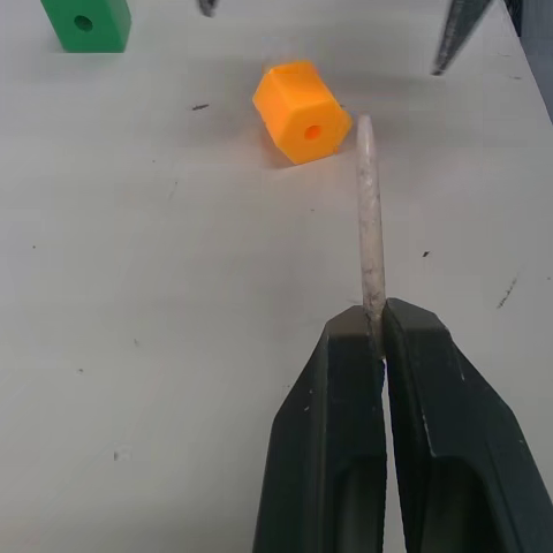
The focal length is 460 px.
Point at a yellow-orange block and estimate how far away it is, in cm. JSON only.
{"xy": [305, 121], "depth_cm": 16.6}
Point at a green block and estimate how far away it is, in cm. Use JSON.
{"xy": [88, 25], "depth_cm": 21.0}
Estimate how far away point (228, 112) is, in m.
0.204
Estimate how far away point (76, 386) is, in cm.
13.7
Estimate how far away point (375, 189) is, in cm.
10.6
